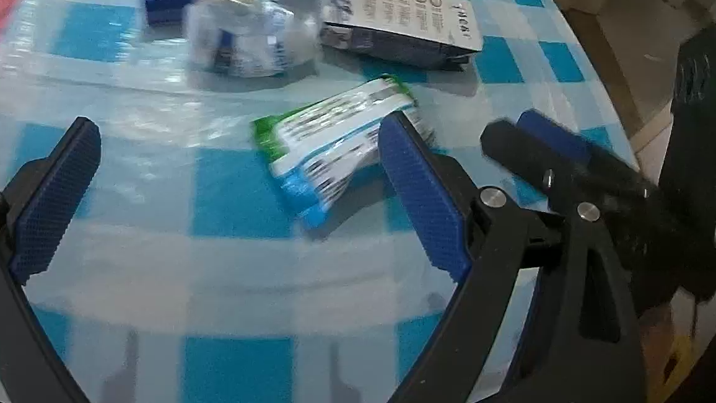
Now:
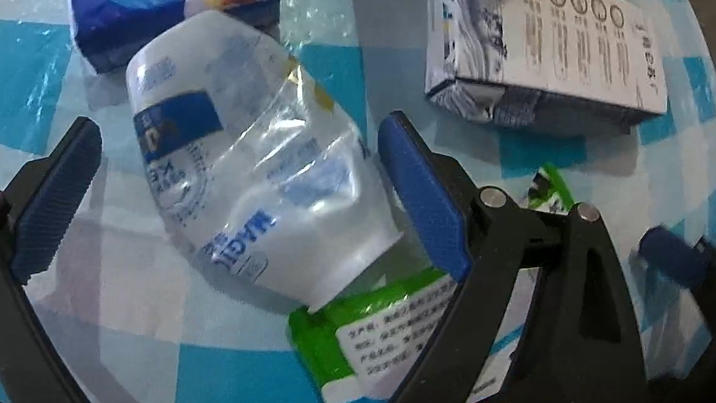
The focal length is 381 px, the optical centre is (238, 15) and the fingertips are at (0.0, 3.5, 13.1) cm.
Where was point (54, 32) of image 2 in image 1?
[123, 9]
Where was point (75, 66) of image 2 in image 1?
[137, 24]
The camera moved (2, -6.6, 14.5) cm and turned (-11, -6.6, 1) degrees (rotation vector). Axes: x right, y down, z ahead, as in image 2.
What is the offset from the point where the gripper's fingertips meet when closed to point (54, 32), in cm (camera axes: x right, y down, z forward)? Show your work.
In image 1: (123, 9)
Lens distortion: too large to triangulate
Depth by eye ≈ 14.6 cm
Right of the camera ≈ -7.7 cm
Down from the camera ≈ 0.7 cm
From the fingertips = (right, down, depth) − fingertips = (-7.7, 0.7, 14.6) − (0.0, 3.5, 13.1) = (-7.7, -2.8, 1.5) cm
Between the fingers? no
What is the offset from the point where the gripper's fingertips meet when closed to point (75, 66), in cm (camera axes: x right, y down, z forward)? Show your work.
In image 1: (137, 24)
Lens distortion: small
Without the rotation = (137, 24) rotated by (11, 6.6, -1) degrees = (181, -48)
Disparity in y = -48 − 66 = -114 px
Pixels from centre = -48 − 15 = -63 px
Depth = (focal length × move down − pixels from centre × move ahead) / disparity = (381 × (-6.6) − (-63) × 14.5) / (-114) = (-2514.6 − (-913.5)) / (-114) = -1601.1 / (-114) = 14.0 cm
Right of the camera ≈ -6.5 cm
Down from the camera ≈ 2.0 cm
From the fingertips = (right, down, depth) − fingertips = (-6.5, 2.0, 14.0) − (0.0, 3.5, 13.1) = (-6.5, -1.5, 0.9) cm
Between the fingers? no
